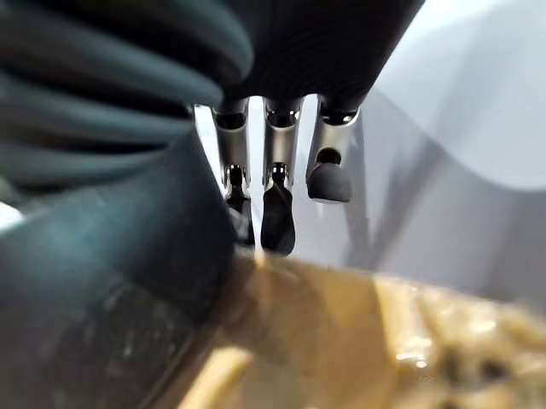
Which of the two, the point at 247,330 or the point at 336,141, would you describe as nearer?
the point at 247,330

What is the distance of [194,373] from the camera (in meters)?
0.076

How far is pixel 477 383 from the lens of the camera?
3.18 inches

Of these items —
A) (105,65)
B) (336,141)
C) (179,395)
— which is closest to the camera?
(105,65)

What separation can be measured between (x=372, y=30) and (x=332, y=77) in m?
0.016

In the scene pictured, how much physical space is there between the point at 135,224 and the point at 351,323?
0.231 ft

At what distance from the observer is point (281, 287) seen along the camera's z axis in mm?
89

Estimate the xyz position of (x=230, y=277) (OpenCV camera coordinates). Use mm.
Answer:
(-10, 20, 91)

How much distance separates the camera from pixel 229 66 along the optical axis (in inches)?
2.34

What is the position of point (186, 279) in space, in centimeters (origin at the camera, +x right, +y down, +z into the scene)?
(-2.1, 1.8, 7.9)

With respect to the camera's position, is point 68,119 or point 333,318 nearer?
point 68,119

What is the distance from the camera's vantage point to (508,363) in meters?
0.082

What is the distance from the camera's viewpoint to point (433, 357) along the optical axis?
0.274ft

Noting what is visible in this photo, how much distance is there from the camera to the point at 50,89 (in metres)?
0.046

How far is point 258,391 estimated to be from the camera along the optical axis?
0.074 m

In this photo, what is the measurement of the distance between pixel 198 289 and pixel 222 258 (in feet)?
0.041

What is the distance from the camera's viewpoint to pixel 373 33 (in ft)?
0.207

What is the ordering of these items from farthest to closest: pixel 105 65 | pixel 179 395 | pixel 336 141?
pixel 336 141 > pixel 179 395 > pixel 105 65

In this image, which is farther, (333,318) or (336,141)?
(336,141)

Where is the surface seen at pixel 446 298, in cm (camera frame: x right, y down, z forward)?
(6.5, 2.8, 9.4)

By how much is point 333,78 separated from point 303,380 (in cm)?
8.7

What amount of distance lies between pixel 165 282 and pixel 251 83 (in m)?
0.061

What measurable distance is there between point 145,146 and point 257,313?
0.058 metres
